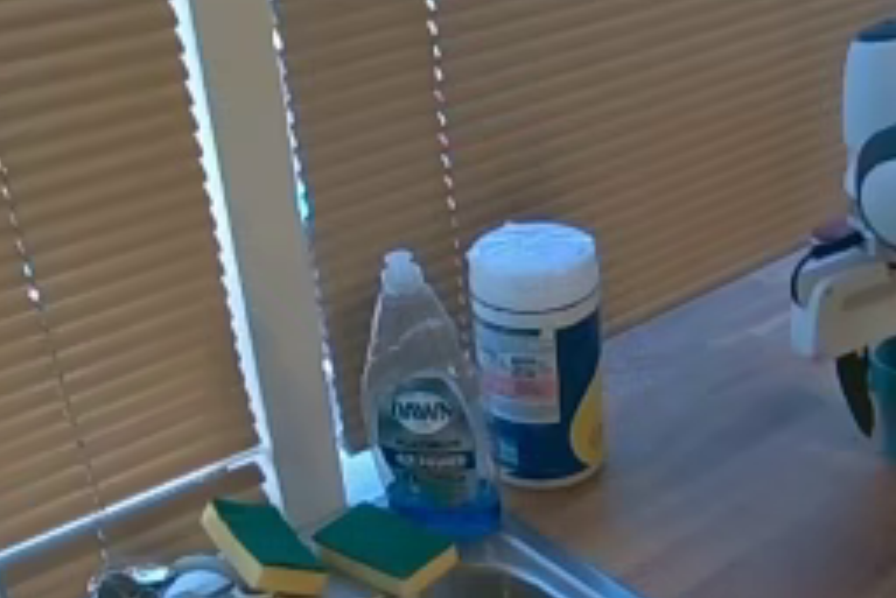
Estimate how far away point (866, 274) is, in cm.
110.6
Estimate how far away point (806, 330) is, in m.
1.114
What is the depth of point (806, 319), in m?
1.109
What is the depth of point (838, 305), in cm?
110.7
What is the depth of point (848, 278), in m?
1.099
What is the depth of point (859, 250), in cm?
110.9
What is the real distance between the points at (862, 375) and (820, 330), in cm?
7.7
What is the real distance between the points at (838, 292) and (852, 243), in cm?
4.0
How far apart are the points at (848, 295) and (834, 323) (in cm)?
2.5
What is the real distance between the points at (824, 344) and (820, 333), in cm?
1.1
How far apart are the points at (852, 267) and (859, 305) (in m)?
0.035
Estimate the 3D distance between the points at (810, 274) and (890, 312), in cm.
8.5
